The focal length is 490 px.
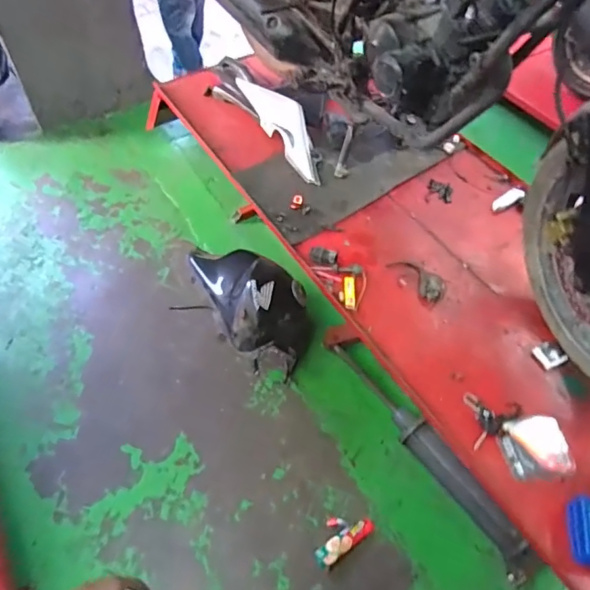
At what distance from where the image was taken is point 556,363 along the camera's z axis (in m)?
1.102

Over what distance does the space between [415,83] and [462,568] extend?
1227 millimetres

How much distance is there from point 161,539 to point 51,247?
4.044ft

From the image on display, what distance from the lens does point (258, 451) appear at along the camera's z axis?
4.848ft

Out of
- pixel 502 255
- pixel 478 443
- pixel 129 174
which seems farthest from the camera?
pixel 129 174

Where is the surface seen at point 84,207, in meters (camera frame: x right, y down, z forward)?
(-0.897, -0.371, 2.078)

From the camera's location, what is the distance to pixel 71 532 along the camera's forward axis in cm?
133.9

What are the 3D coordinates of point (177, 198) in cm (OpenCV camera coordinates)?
(-50.3, -41.3, 209.4)

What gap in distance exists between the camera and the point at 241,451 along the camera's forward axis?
4.833 feet

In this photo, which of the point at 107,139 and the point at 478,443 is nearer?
the point at 478,443

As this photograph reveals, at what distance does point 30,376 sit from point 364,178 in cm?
123.3

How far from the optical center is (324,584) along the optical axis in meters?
1.266

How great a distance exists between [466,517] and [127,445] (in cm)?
99.4

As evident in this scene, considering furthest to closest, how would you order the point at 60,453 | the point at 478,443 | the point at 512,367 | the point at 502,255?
the point at 60,453, the point at 502,255, the point at 512,367, the point at 478,443

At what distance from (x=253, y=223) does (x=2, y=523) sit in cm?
134.2

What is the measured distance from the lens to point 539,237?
1104 mm

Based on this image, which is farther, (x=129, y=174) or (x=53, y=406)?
(x=129, y=174)

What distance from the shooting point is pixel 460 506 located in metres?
1.344

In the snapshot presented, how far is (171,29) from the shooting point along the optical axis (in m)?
2.250

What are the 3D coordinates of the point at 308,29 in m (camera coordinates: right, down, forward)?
(0.034, -0.665, 1.222)

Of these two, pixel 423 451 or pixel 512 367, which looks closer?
pixel 512 367

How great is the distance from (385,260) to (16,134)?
2.116 m

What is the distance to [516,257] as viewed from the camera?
4.210 feet
